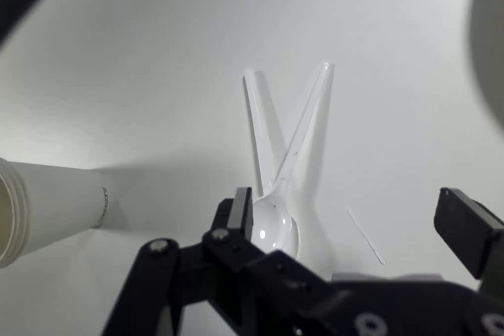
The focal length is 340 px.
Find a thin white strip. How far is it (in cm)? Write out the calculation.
Pixel: (352, 215)
Edges: (347, 207), (384, 264)
Span in the image = √((384 − 347)² + (264 − 207)²) = 68 px
Actual span ≈ 4.9 cm
Distance from the camera = focal length × actual span / span in the image = 340 × 4.9 / 68 = 24.5 cm
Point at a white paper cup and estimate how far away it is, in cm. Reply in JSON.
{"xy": [34, 203], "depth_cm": 22.7}
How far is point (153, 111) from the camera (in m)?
0.302
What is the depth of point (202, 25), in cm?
29.1
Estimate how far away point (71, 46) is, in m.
0.326
